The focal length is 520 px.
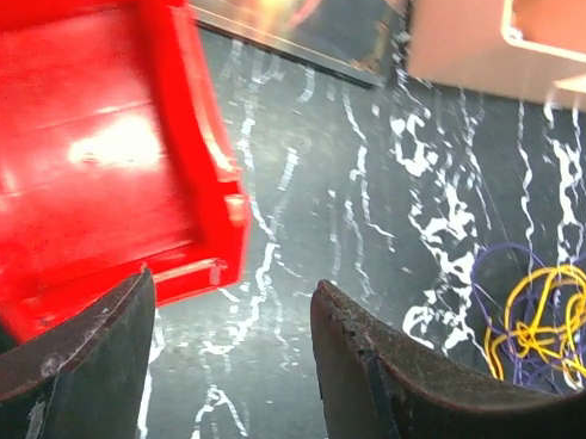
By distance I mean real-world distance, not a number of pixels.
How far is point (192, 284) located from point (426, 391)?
0.712 feet

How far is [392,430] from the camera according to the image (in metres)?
0.073

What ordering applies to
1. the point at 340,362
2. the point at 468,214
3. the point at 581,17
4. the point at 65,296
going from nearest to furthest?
the point at 340,362
the point at 65,296
the point at 581,17
the point at 468,214

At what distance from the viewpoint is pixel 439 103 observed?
1.213ft

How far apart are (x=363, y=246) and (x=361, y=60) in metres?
0.121

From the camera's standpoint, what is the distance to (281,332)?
1.105ft

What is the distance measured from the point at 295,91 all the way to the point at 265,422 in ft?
0.708

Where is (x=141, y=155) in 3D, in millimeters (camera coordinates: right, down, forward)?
(-89, -37, 294)

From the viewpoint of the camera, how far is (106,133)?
286 millimetres

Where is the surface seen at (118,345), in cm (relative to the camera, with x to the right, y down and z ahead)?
(-3.6, 2.6, 10.2)

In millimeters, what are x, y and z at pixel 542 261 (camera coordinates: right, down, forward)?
(186, 32, 409)

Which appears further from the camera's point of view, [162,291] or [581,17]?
[581,17]

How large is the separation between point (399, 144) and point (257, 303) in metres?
0.144

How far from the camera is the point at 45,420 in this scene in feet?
0.209

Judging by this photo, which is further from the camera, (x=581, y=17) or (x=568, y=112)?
(x=568, y=112)

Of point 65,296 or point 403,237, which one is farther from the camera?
point 403,237

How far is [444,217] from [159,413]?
23.3 centimetres

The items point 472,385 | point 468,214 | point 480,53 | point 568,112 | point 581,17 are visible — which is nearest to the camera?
point 472,385

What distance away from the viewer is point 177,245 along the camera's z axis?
300 millimetres

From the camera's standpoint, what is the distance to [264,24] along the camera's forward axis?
0.313m

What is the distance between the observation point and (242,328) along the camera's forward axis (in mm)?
327

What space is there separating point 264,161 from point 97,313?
228 mm

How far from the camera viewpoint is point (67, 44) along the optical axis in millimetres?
273
